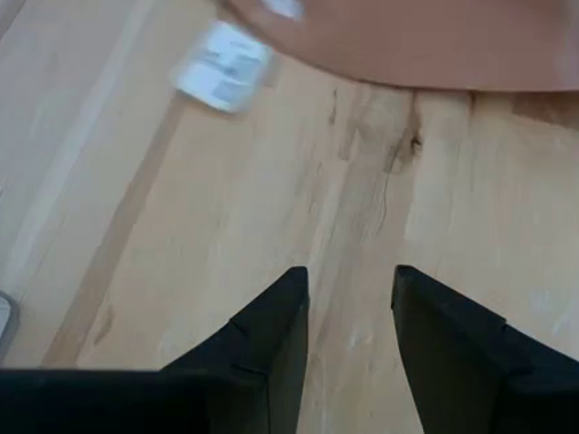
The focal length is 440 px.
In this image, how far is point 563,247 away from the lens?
0.22m

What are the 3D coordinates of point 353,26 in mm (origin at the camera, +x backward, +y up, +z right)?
(-257, 114, 39)

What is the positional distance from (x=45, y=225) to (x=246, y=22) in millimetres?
159

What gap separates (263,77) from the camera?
0.25 metres

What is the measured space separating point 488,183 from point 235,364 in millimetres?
206

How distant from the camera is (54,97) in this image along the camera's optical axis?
9.41 inches

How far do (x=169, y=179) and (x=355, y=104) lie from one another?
0.11 meters

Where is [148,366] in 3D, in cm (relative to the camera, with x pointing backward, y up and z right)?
(-19.8, -6.8, -6.4)

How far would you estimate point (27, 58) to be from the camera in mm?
246

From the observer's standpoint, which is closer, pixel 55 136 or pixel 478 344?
pixel 478 344

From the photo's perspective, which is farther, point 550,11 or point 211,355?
point 550,11

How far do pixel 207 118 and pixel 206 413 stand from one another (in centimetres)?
21.6

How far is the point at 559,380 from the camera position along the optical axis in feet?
0.18

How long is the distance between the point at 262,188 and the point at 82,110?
0.356 feet

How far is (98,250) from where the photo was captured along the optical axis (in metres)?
0.21

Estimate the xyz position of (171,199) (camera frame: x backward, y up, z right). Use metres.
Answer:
(-0.223, 0.009, -0.060)

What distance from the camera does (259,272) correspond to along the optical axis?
0.21 m

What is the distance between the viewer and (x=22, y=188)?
223 mm

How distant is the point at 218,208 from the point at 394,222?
9.0 centimetres

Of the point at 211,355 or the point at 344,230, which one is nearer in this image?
the point at 211,355

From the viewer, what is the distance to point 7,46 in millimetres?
248
